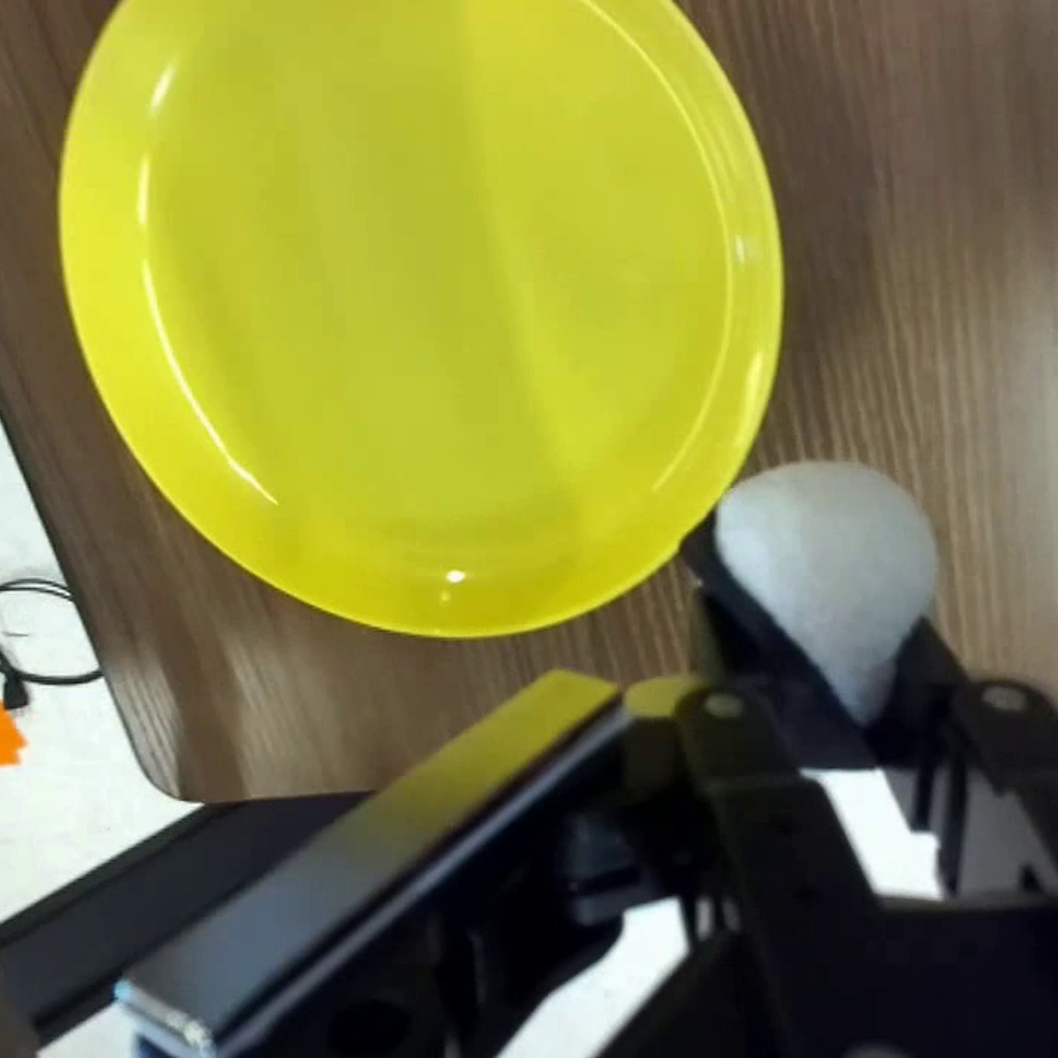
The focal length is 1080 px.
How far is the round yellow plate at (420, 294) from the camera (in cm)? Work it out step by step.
True span ≈ 18.9 cm
Edge pixels: (72, 319), (782, 319)
Span in pixels = 782 - 72 = 710 px
Depth = focal length · true span / span in pixels = 1080 · 18.9 / 710 = 28.7 cm
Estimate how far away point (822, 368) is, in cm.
27.3
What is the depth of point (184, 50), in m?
0.27
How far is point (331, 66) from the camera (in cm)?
26.9
